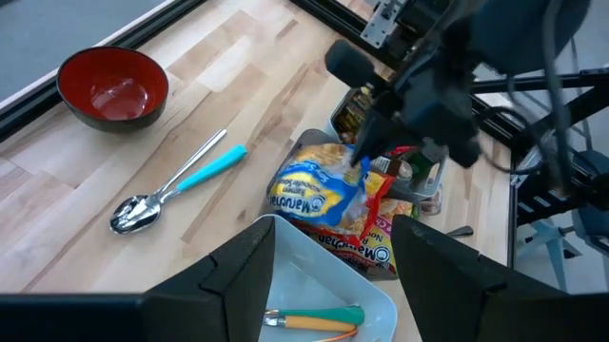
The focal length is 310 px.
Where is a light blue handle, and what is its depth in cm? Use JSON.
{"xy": [233, 156], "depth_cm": 43.3}
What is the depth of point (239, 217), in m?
0.412
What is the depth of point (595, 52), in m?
3.213
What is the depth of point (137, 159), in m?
0.397
